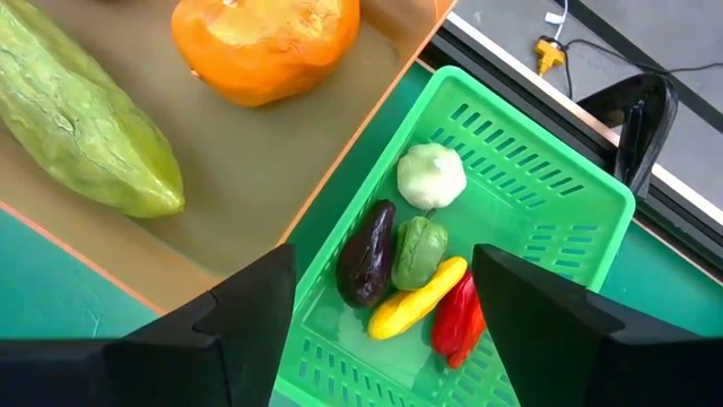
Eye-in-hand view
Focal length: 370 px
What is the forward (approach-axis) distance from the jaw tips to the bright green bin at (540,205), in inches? 3.8 in.
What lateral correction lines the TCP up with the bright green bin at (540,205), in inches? 3.6 in right.
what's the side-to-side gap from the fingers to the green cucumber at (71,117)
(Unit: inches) 4.9 in left.
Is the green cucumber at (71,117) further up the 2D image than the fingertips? Yes.
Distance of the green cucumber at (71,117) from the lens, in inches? 5.7 in.
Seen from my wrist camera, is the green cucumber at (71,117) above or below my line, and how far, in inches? 1.4 in up.
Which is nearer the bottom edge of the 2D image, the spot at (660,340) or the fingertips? The spot at (660,340).
